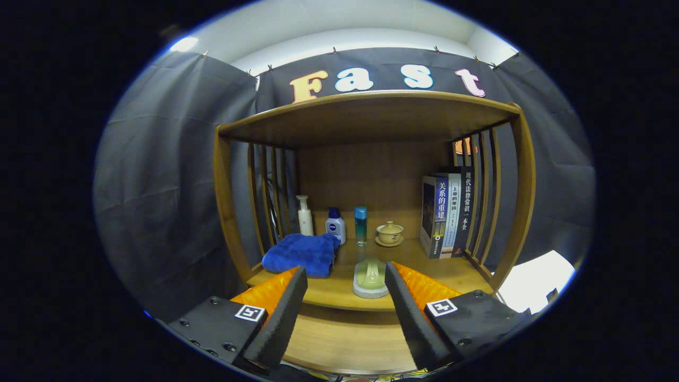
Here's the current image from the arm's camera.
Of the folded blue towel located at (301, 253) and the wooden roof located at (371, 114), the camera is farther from the folded blue towel.
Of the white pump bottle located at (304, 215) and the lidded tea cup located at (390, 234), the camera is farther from the white pump bottle.
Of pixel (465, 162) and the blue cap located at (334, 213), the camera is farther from the blue cap located at (334, 213).
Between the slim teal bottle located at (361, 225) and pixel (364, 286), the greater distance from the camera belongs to the slim teal bottle located at (361, 225).
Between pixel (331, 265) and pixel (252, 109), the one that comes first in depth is pixel (331, 265).
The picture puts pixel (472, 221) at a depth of 36.0 centimeters.
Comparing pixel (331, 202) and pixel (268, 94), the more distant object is pixel (268, 94).
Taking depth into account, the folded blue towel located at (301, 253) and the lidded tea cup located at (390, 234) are 27.6 centimeters apart.
